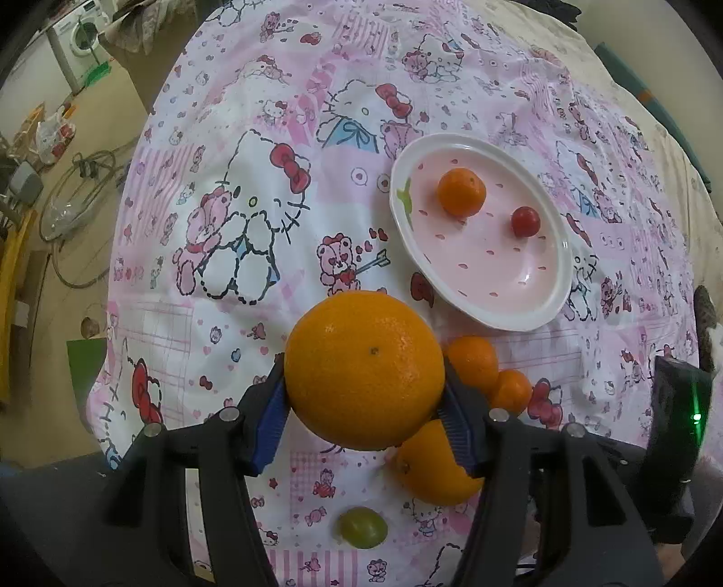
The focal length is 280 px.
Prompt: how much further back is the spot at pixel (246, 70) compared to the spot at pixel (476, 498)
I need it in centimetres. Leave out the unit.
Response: 5.7

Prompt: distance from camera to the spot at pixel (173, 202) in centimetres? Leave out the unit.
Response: 18.7

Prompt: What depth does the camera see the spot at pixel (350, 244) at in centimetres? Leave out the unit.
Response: 19.5

